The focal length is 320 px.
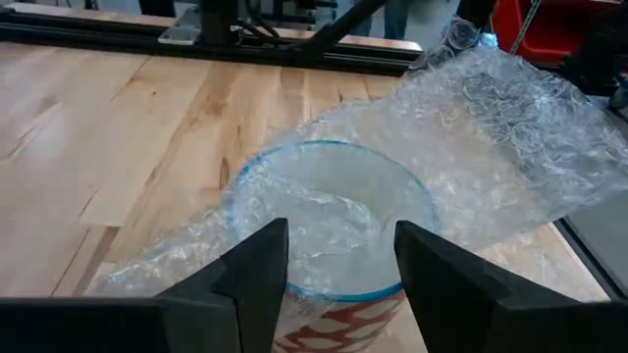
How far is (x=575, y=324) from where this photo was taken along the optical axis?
0.137 ft

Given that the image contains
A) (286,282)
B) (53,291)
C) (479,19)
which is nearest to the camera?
(286,282)

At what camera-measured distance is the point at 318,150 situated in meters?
0.14

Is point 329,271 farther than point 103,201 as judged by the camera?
No

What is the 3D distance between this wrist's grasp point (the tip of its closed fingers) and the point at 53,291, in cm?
19.2

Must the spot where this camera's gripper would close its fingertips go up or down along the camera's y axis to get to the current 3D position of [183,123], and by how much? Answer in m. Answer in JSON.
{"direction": "up", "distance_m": 0.078}

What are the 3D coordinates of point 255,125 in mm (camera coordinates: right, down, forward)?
(-65, -58, 339)

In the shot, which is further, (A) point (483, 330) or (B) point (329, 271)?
(B) point (329, 271)

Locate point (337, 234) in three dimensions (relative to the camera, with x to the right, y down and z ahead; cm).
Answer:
(0.7, 1.9, 11.2)

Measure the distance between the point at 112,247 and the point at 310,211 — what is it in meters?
0.17

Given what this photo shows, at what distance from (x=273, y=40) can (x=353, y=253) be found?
1.528ft

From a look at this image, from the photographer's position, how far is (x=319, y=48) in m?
0.48

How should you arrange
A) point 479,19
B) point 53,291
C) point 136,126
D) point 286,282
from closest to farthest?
point 286,282 < point 53,291 < point 136,126 < point 479,19

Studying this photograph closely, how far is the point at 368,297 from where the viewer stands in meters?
0.10

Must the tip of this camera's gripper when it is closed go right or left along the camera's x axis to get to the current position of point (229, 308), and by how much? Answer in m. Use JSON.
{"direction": "left", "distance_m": 0.025}

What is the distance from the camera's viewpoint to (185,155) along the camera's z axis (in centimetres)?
29.1

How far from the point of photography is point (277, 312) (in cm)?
8.9

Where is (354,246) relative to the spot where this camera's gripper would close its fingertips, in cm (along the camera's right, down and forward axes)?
(0.3, 0.4, 0.0)

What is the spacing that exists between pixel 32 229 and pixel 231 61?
316 mm

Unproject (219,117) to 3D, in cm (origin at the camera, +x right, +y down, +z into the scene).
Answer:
(-10.5, -6.8, 34.3)

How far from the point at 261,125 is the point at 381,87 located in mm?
192

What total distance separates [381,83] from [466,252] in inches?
16.02

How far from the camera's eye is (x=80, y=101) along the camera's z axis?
337 millimetres

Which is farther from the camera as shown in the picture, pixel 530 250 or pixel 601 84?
pixel 601 84

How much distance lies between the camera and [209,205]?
0.821 ft

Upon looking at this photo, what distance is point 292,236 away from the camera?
10.8cm

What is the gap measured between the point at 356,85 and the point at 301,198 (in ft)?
1.14
